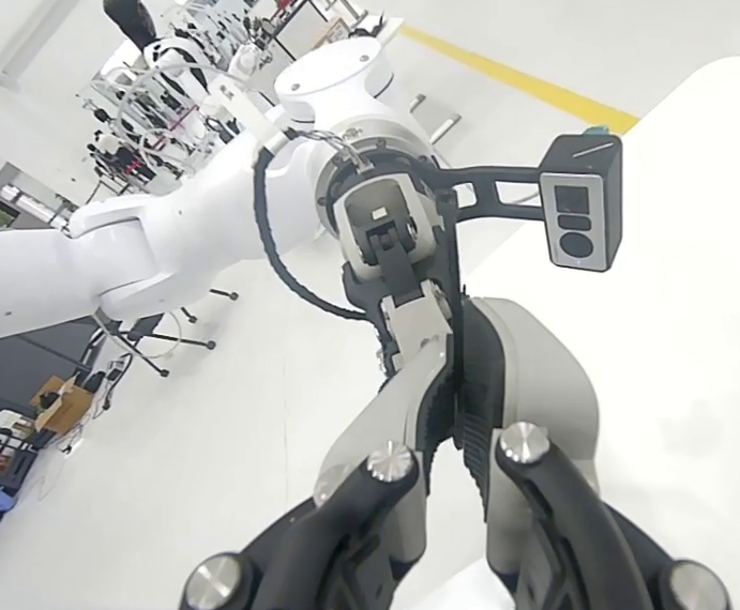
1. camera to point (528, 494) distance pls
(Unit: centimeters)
8
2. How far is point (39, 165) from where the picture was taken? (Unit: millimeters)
6943
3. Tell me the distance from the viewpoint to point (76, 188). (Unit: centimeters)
705
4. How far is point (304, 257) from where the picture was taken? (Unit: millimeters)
3261
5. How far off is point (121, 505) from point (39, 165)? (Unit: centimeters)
556
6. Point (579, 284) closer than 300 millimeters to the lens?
Nope.
